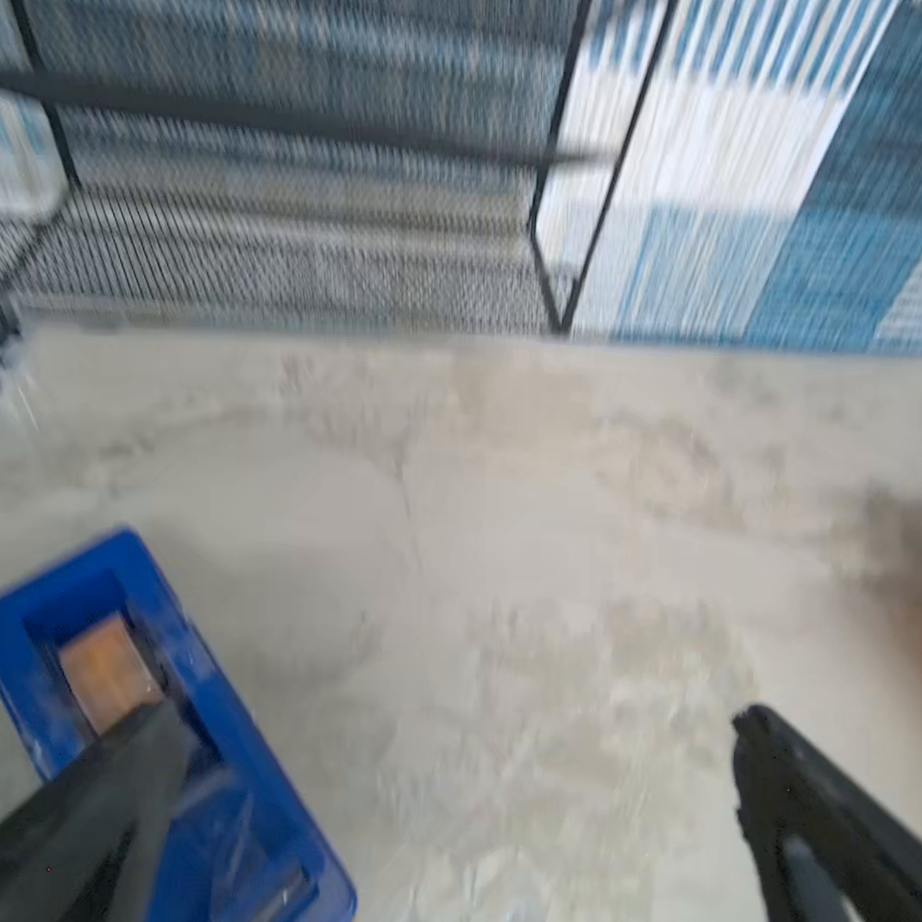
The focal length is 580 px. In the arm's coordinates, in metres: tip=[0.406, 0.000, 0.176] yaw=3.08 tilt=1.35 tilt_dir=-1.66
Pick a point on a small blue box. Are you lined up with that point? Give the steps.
Small blue box: at (247, 755)
Going straight down, the gripper lands: below the image
Error right in the image: about -0.058 m
Error up in the image: about 0.036 m
Image right, in the arm's axes = (cos(yaw), sin(yaw)) = (cos(3.08), sin(3.08)) = (-0.998, 0.062)
Image up, in the arm's axes = (-sin(yaw), cos(yaw)) = (-0.062, -0.998)
Move = error right * image right + error up * image up = -0.058 * (-0.998, 0.062) + 0.036 * (-0.062, -0.998) = (0.056, -0.040) m
Target = tip + move = (0.406, 0.000) + (0.056, -0.040) = (0.462, -0.040) m
Length of the move = sqrt(0.056^2 + (-0.040)^2) = 0.069 m
Lined up (within 0.02 m)? 0.069 >= 0.02, so no
